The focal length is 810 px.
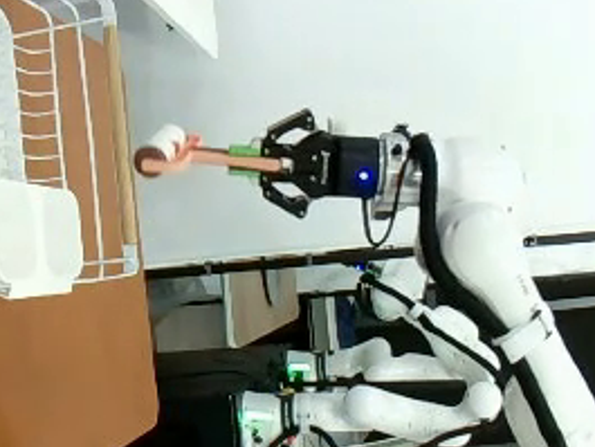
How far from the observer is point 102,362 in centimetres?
104.6

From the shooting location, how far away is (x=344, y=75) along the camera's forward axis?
1.952 m

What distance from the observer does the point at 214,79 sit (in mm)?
1974

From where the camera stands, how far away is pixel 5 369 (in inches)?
30.70

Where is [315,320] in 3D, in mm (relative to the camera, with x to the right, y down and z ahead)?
(67, 339, 2867)

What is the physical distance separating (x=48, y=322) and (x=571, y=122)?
1439 mm

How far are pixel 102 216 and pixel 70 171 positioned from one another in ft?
0.367

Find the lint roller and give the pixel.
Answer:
(191, 151)

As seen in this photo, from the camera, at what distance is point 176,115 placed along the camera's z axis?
1.974 meters

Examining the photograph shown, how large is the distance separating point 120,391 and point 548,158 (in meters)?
1.256

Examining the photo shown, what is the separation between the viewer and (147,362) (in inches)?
47.98

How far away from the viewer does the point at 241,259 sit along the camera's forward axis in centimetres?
193.1

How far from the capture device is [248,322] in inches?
97.87

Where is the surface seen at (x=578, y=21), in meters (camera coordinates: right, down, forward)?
(0.696, -0.490, 1.881)

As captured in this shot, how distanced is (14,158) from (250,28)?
3.934ft
